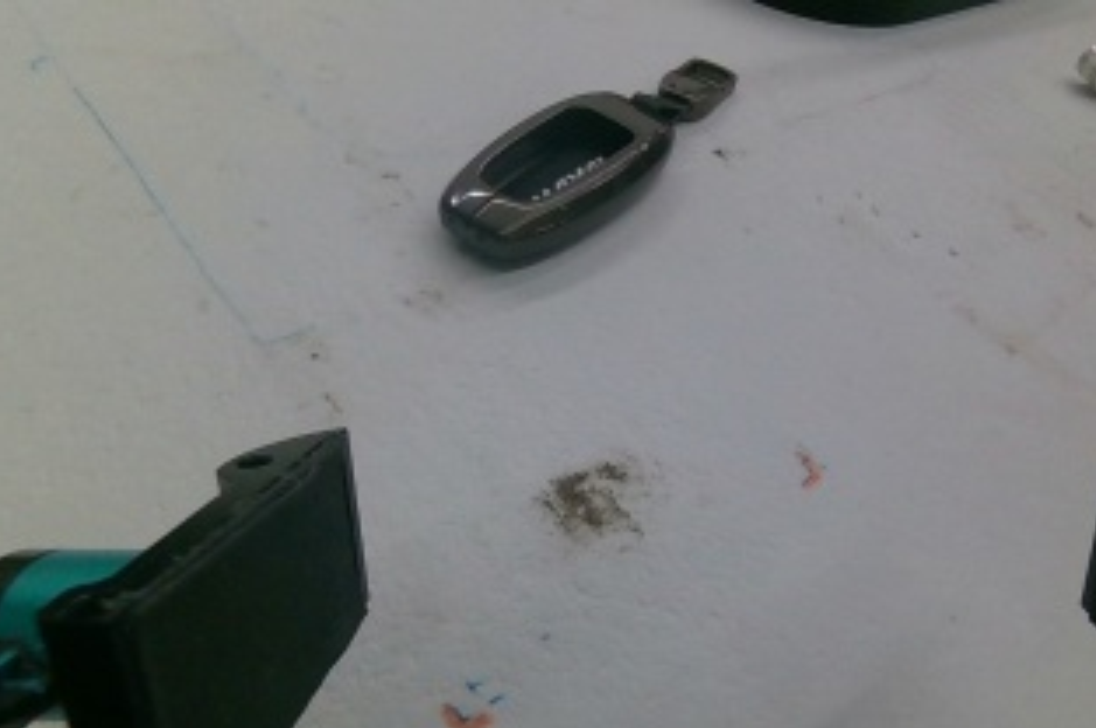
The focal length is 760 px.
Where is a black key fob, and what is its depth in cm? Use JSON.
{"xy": [558, 176], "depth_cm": 22.3}
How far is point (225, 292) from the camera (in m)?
0.19
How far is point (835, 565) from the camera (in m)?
0.17
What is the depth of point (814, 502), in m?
0.18
